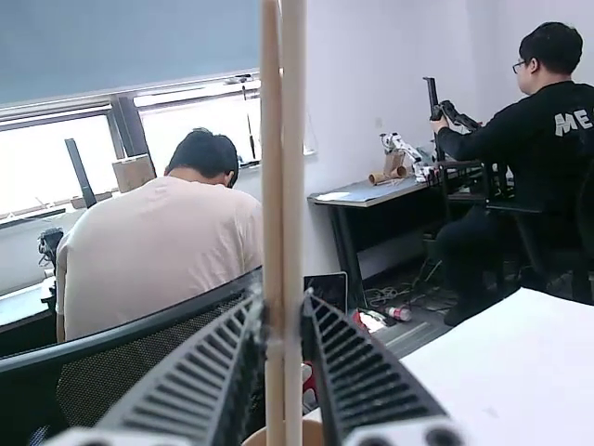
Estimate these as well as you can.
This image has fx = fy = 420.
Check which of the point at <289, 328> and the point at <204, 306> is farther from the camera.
point at <204, 306>
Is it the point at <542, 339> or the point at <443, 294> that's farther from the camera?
point at <443, 294>
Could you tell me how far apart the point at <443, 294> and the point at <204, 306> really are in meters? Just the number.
2.16
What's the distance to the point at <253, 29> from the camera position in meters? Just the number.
2.37
